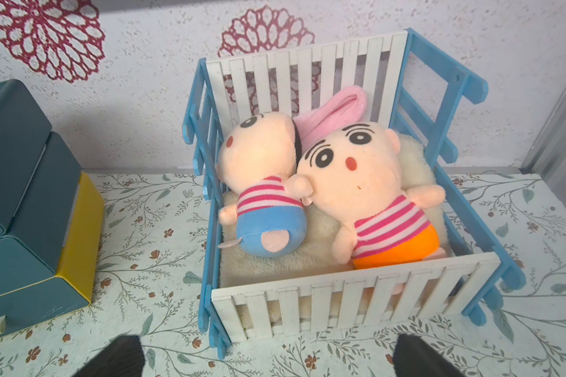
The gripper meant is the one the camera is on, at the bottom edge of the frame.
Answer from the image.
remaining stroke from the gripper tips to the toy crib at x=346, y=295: 14.2 centimetres
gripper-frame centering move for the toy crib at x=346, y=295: Right 7.6 centimetres, down 11.7 centimetres
